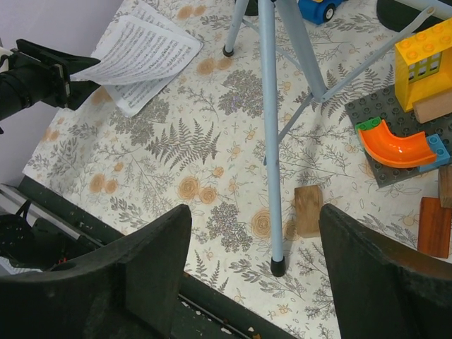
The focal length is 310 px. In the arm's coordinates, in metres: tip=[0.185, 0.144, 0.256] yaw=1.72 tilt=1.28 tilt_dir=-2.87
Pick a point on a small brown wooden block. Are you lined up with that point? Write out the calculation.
Small brown wooden block: at (435, 215)
Going straight down, the gripper lands at: (341, 260)
Offset right in the image ≈ 0.107 m
Offset up in the image ≈ 0.040 m
Image right, in the arm's axes = (cos(yaw), sin(yaw)) = (cos(1.72), sin(1.72)) = (-0.149, 0.989)
Image up, in the arm's axes = (-sin(yaw), cos(yaw)) = (-0.989, -0.149)
Move = offset right · image right + offset up · image up = 0.107 · (-0.149, 0.989) + 0.040 · (-0.989, -0.149) = (-0.056, 0.100) m
Target = tip + move = (0.185, 0.144) + (-0.056, 0.100) = (0.129, 0.244) m
Length of the move = √((-0.056)² + 0.100²) = 0.115 m
Lined up (within 0.02 m)? 0.115 ≥ 0.02, so no
